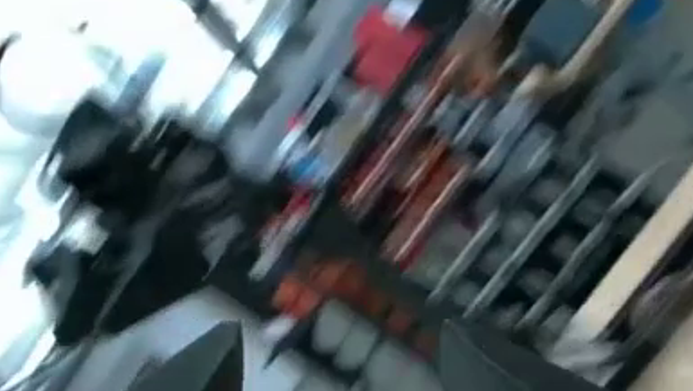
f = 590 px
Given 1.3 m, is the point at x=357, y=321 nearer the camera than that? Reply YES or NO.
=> NO.
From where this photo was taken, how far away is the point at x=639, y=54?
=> Depth: 2.94 m.
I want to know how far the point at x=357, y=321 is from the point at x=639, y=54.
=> roughly 1.83 m
